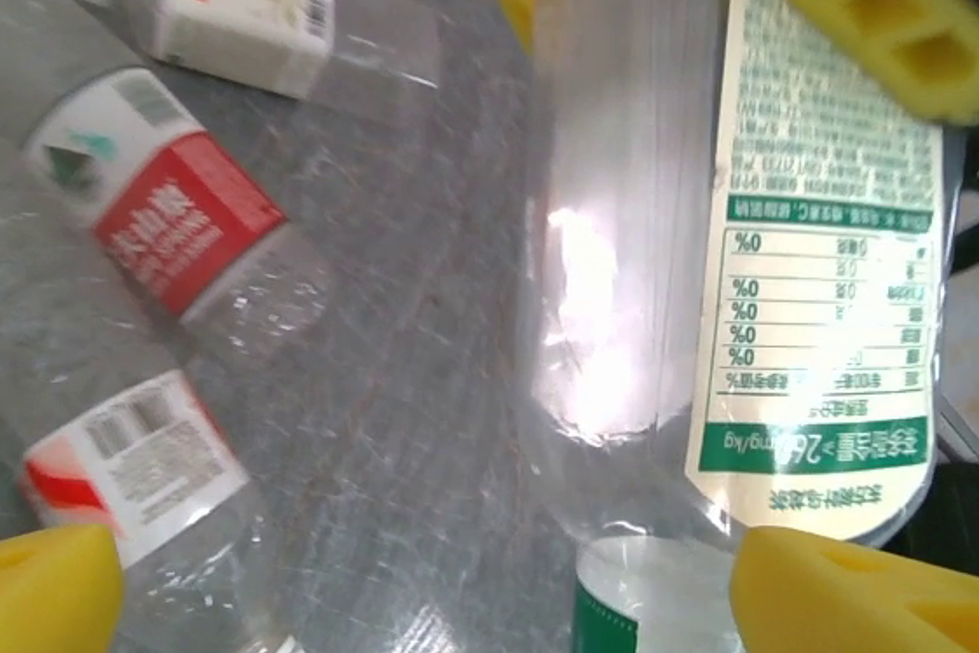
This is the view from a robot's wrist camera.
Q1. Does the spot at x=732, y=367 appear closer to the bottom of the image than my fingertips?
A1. no

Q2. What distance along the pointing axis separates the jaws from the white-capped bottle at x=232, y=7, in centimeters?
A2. about 29.4 cm

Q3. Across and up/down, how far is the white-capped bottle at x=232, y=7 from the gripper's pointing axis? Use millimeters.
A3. 96 mm to the left; 56 mm up

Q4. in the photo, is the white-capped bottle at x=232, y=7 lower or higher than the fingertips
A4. higher

